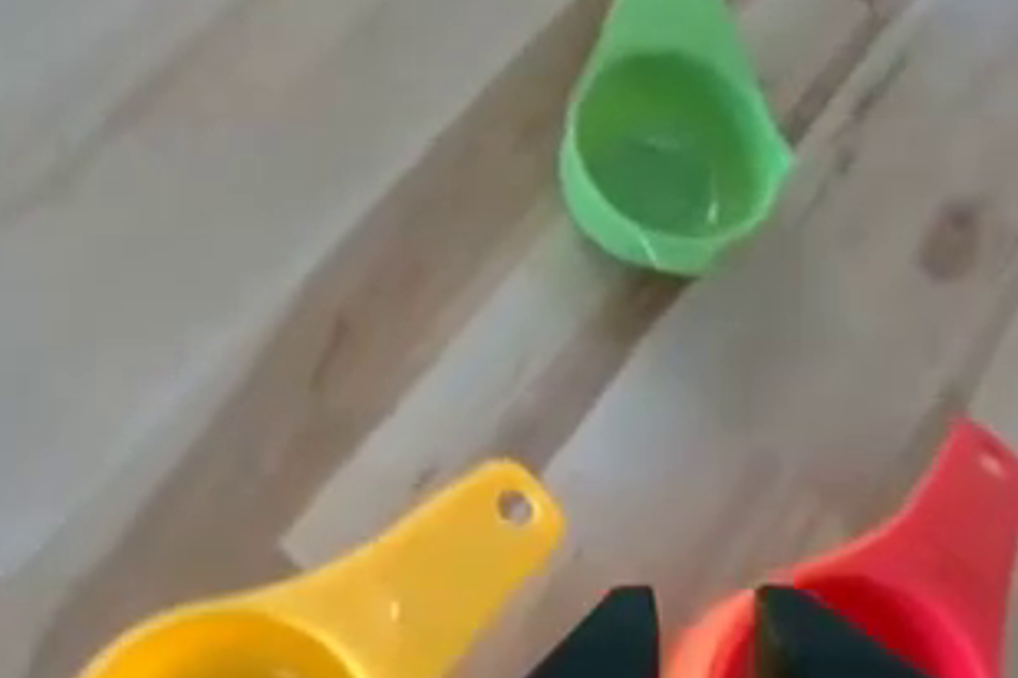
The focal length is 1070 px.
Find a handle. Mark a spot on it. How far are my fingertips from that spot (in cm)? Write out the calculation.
Where the fingertips would meet: pixel (715, 640), depth ≈ 11.0 cm
Handle: pixel (400, 603), depth ≈ 25.5 cm
Ahead = object depth - fingertip depth = 25.5 - 11.0 = 14.5 cm
Right of the fingertips ≈ -6.2 cm
Down from the fingertips ≈ 1.7 cm
Straight-line distance = sqrt(ahead^2 + right^2 + down^2) = sqrt(14.5^2 + (-6.2)^2 + 1.7^2) = 15.9 cm
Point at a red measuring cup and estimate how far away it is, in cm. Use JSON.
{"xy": [920, 577], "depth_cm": 27.7}
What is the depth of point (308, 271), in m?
0.306
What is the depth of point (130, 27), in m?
0.306
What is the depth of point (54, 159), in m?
0.292
